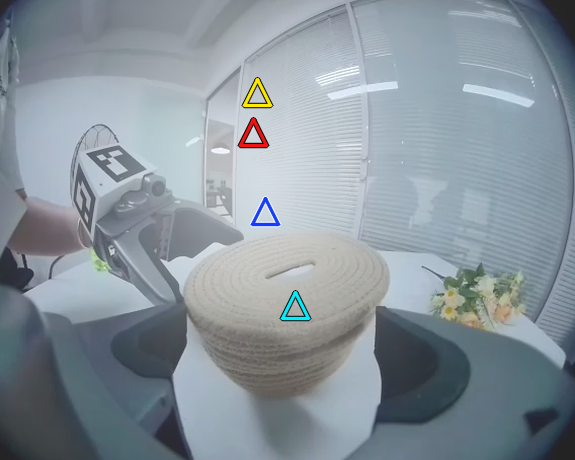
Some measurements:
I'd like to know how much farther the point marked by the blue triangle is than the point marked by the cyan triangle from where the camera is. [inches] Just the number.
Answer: 41.7
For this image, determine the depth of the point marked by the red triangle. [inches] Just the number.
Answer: 43.9
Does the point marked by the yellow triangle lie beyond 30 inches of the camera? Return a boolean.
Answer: True
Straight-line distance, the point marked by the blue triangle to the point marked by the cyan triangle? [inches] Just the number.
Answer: 43.0
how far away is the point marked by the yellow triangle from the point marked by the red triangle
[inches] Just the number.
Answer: 14.4
